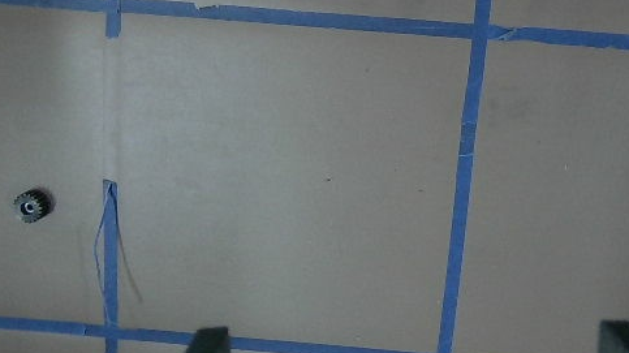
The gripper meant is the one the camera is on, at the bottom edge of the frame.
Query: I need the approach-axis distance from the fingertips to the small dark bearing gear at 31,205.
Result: about 0.262 meters
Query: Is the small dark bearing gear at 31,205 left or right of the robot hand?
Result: left
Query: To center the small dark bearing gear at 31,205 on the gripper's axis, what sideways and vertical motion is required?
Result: left: 0.247 meters, down: 0.031 meters
